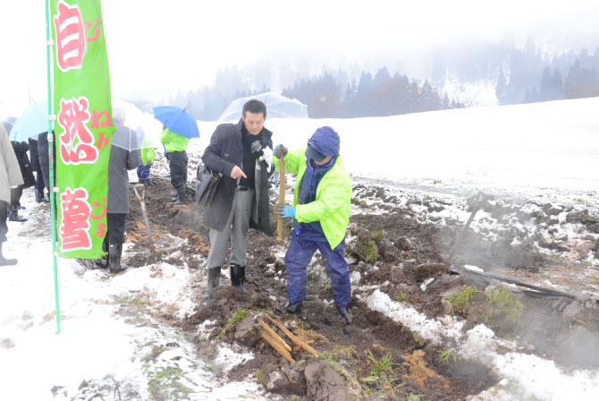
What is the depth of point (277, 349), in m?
3.164
